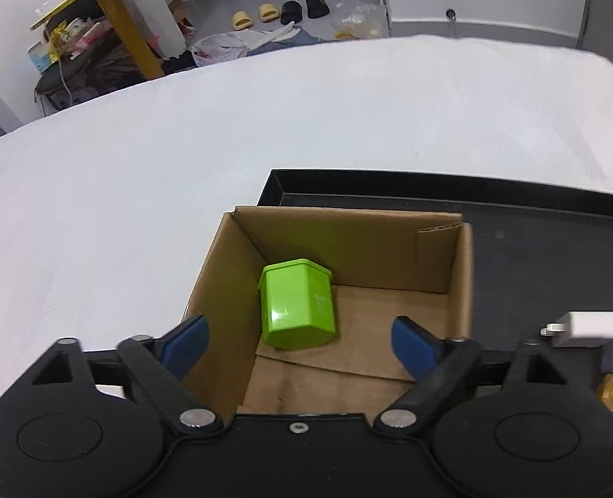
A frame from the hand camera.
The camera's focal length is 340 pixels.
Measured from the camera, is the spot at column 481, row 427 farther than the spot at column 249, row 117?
No.

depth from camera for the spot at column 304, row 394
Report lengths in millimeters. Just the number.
242

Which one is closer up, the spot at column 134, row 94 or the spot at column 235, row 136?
spot at column 235, row 136

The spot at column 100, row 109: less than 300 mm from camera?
No.

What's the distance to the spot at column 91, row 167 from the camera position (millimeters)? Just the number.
489

